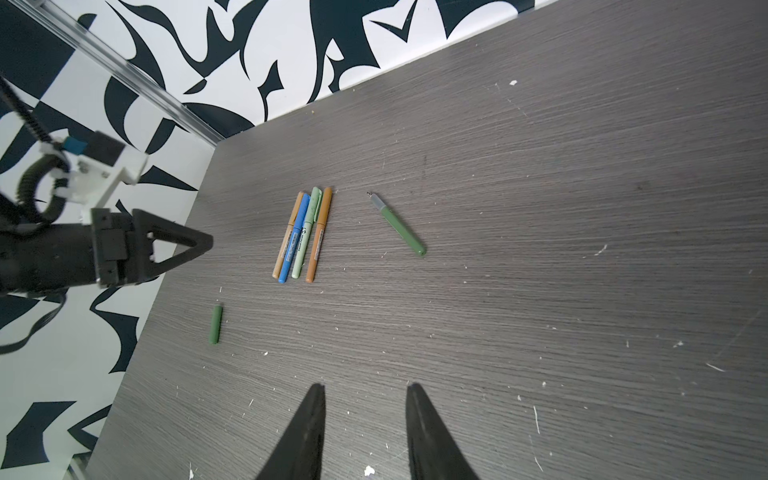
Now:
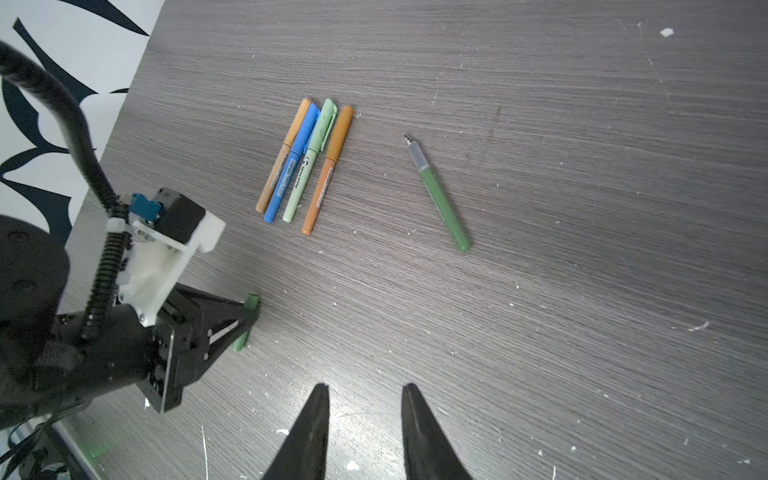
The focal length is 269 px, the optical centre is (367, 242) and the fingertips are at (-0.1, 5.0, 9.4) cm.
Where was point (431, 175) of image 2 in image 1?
[388, 211]
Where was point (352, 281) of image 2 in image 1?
[347, 306]
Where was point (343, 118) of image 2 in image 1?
[326, 195]
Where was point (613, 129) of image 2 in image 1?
[498, 144]
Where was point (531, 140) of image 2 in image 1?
[449, 168]
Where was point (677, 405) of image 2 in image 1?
[609, 316]
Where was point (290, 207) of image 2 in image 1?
[296, 266]
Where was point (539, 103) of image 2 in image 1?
[449, 145]
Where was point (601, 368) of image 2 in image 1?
[544, 307]
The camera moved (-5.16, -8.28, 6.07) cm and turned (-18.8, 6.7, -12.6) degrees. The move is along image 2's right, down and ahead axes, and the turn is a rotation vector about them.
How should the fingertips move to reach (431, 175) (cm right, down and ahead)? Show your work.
In image 1: (388, 211)
Lens distortion: small
With the camera's turn undone = (388, 211) rotated by (18.8, -6.7, 12.6) degrees = (374, 118)
Parallax in x = 374 - 431 = -57 px
Pixels from centre = 374 - 367 = 7 px
Depth = (focal length × move right - pixels from centre × move ahead) / parallax = (269 × (-5.16) - 7 × 6.07) / (-57) = (-1388.04 - 42.49) / (-57) = -1430.53 / (-57) = 25.1 cm
Right of the camera ≈ 6.0 cm
Down from the camera ≈ -5.9 cm
From the fingertips = (right, down, depth) - fingertips = (6.0, -5.9, 25.1) - (-0.1, 5.0, 9.4) = (6.1, -10.9, 15.7) cm
Between the fingers? no
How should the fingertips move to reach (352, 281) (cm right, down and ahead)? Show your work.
In image 1: (347, 306)
Lens distortion: small
With the camera's turn undone = (347, 306) rotated by (18.8, -6.7, 12.6) degrees = (312, 208)
Parallax in y = 208 - 281 = -73 px
Pixels from centre = 208 - 242 = -34 px
Depth = (focal length × move down - pixels from centre × move ahead) / parallax = (269 × (-8.28) - (-34) × 6.07) / (-73) = (-2227.32 - (-206.38)) / (-73) = -2020.94 / (-73) = 27.7 cm
Right of the camera ≈ -1.5 cm
Down from the camera ≈ 3.8 cm
From the fingertips = (right, down, depth) - fingertips = (-1.5, 3.8, 27.7) - (-0.1, 5.0, 9.4) = (-1.4, -1.2, 18.3) cm
Between the fingers? no
